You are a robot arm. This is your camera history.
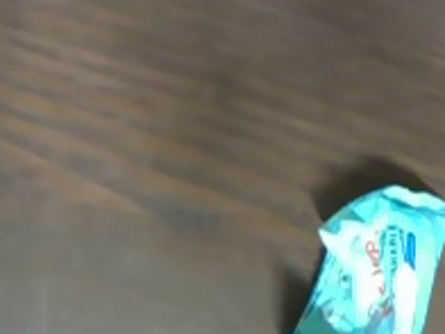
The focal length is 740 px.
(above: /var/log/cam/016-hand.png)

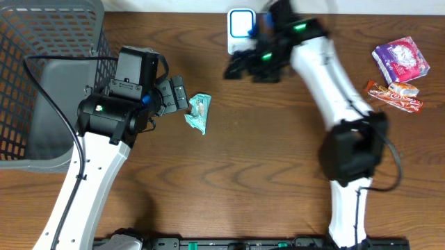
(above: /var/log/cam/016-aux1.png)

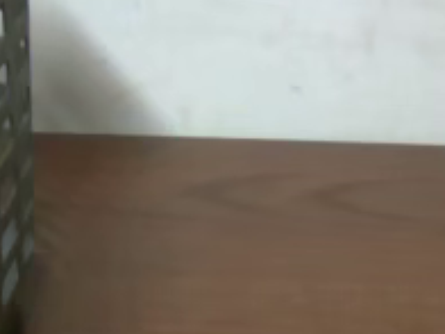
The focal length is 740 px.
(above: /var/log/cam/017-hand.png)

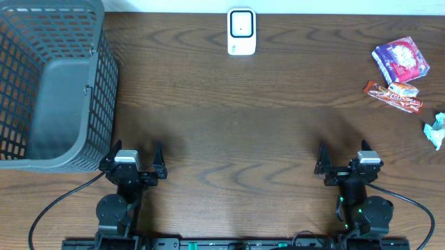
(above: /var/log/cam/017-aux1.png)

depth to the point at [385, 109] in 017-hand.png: 60.6 cm
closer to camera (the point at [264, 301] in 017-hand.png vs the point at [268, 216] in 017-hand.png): The point at [264, 301] in 017-hand.png
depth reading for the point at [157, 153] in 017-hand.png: 59.9 cm
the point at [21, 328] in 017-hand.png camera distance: 39.9 cm
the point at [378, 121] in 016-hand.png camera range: 37.1 cm
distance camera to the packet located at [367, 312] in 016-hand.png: 31.5 cm
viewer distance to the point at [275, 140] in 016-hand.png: 36.4 cm
